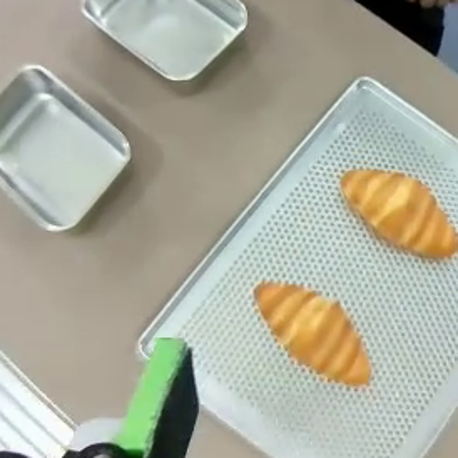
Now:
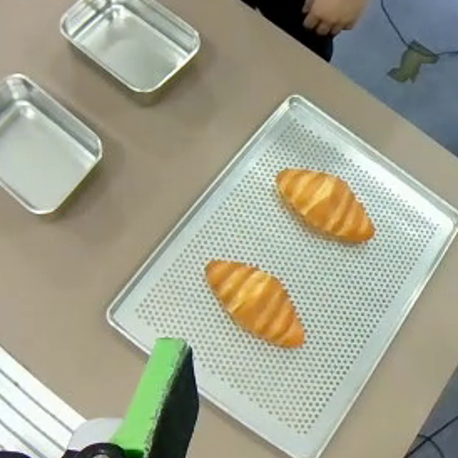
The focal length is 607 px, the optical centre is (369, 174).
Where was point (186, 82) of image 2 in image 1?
[234, 65]
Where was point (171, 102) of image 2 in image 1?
[215, 89]
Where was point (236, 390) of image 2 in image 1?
[289, 434]
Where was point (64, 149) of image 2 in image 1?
[89, 150]
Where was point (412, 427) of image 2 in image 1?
out of view
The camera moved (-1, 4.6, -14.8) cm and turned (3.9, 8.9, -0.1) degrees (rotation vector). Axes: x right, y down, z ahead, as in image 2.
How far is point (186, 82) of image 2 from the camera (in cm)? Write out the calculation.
Match in image 1: (234, 65)
Lens distortion: too large to triangulate
Depth by eye: about 82.4 cm
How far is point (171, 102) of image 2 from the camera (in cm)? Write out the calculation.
Match in image 1: (215, 89)
Lens distortion: too large to triangulate
Depth by eye: about 80.6 cm
